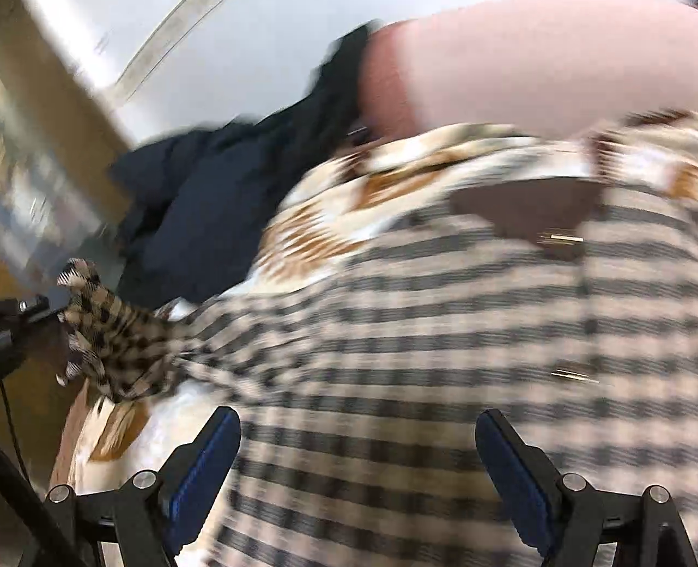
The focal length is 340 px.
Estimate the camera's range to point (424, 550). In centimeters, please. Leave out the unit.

11.9

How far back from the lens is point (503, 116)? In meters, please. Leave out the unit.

0.380

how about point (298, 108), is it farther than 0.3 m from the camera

yep

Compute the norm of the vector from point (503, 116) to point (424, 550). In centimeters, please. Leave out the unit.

47.3

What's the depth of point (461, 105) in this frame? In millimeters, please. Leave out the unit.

399

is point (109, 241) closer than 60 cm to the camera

nope

